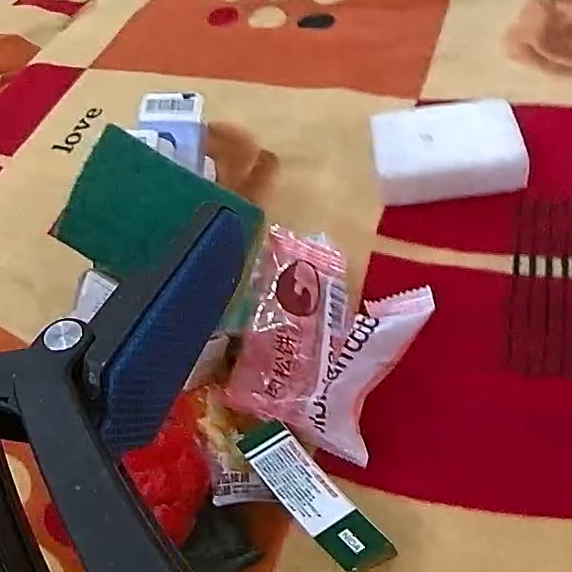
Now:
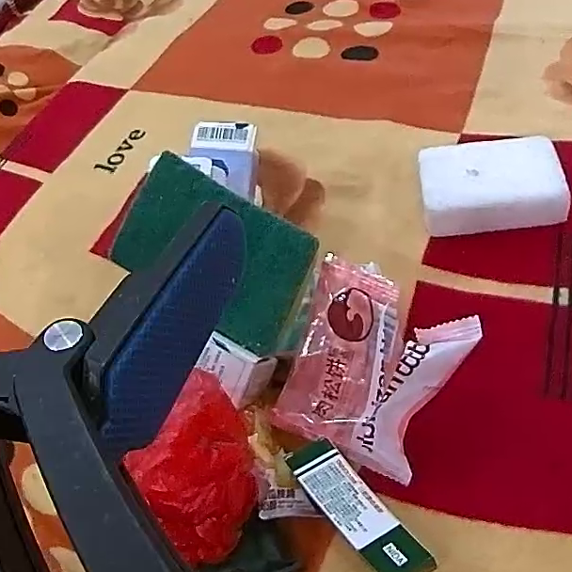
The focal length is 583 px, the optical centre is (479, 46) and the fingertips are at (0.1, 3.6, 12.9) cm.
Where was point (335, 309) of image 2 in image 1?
[283, 282]
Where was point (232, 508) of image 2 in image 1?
[186, 494]
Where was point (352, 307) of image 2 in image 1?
[299, 279]
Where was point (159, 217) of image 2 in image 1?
[107, 193]
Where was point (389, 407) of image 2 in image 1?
[342, 385]
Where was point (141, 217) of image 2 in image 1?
[87, 192]
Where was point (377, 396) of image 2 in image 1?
[327, 373]
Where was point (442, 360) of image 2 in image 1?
[394, 334]
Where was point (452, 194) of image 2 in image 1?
[405, 160]
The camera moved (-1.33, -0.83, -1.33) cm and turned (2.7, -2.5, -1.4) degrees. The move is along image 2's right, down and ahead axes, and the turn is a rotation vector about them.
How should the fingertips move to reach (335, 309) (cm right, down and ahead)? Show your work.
In image 1: (283, 282)
Lens distortion: too large to triangulate
Depth ≈ 25.1 cm
Right of the camera ≈ -6.8 cm
Down from the camera ≈ 12.5 cm
From the fingertips = (right, down, depth) - fingertips = (-6.8, 12.5, 25.1) - (0.1, 3.6, 12.9) = (-6.9, 8.9, 12.2) cm
If I closed now, would that point be between the fingertips? no
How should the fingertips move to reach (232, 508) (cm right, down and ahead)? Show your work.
In image 1: (186, 494)
Lens distortion: too large to triangulate
Depth ≈ 16.2 cm
Right of the camera ≈ -9.9 cm
Down from the camera ≈ 18.5 cm
From the fingertips = (right, down, depth) - fingertips = (-9.9, 18.5, 16.2) - (0.1, 3.6, 12.9) = (-10.0, 14.9, 3.3) cm
If I closed now, would that point be between the fingertips? no
